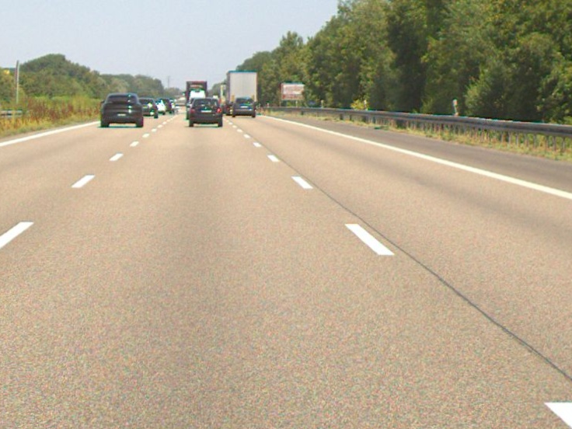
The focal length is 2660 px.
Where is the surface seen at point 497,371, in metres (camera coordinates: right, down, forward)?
(1.18, 0.87, 14.94)

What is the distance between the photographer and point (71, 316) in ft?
60.8

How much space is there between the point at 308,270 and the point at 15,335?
670 cm

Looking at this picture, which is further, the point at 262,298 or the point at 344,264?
the point at 344,264

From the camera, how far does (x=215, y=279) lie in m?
22.1

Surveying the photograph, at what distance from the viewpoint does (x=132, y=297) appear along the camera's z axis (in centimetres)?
2010

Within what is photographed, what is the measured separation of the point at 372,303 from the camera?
19756 mm

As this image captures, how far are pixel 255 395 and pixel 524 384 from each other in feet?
5.18

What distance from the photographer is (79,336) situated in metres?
16.9

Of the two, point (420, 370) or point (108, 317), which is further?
point (108, 317)

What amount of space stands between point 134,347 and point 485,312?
363 cm

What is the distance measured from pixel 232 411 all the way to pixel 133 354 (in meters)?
2.87

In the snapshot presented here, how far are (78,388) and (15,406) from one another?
880 millimetres

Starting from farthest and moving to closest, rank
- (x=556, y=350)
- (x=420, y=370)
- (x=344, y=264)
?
1. (x=344, y=264)
2. (x=556, y=350)
3. (x=420, y=370)

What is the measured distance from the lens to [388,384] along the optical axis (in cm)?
1435

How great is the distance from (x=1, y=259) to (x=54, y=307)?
18.5 ft

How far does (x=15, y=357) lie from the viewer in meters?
15.5

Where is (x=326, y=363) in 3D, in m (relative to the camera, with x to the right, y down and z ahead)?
(0.23, 0.85, 15.40)

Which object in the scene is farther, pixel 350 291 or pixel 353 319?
pixel 350 291

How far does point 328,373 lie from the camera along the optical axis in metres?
14.8

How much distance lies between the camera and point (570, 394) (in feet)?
45.7

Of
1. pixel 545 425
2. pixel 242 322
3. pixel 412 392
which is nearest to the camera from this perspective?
pixel 545 425

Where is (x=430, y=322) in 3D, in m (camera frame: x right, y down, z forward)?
(0.98, 0.73, 18.22)
